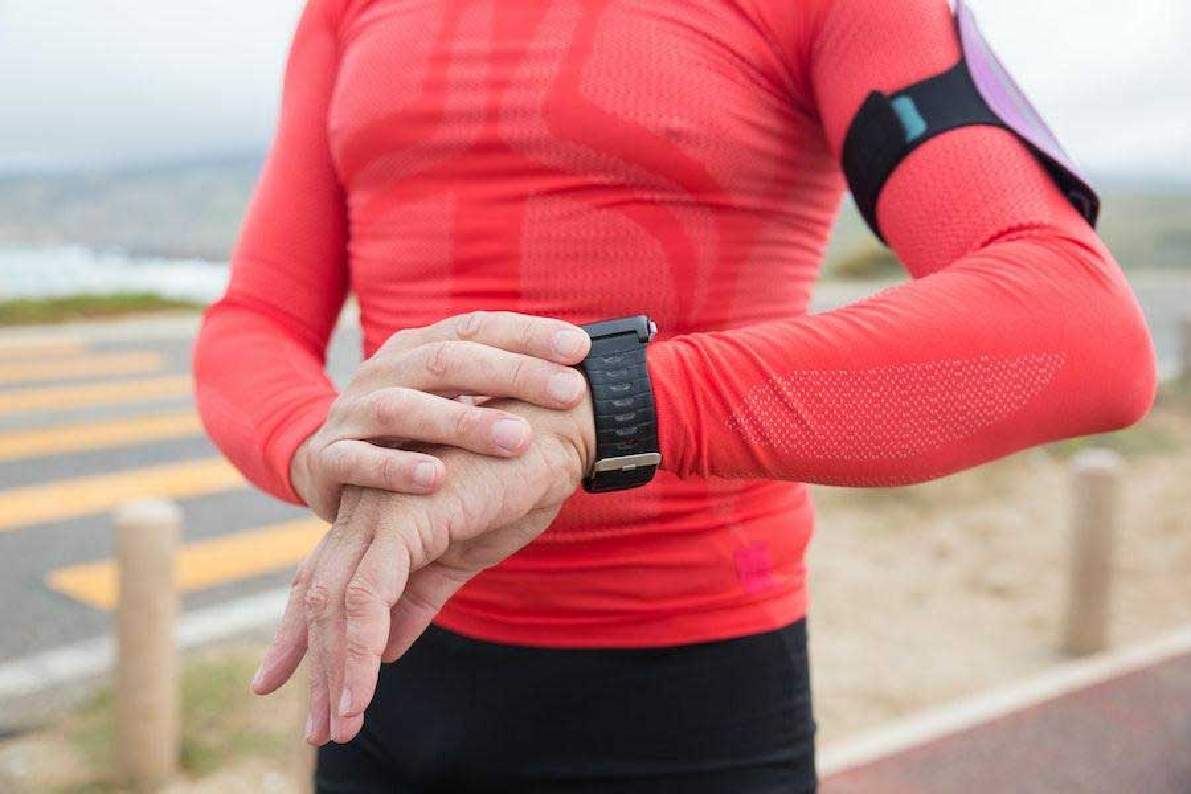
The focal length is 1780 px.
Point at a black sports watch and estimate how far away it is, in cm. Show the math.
Pixel: (621, 405)
Edges: (619, 319), (622, 490)
Span in pixels = √((622 - 619)² + (490 - 319)²) = 171 px
Physical span ≈ 7.0 cm
Distance = focal length × physical span / span in pixels = 1780 × 7.0 / 171 = 72.9 cm
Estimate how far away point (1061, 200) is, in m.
0.767
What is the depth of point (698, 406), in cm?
73.5
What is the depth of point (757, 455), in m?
0.736
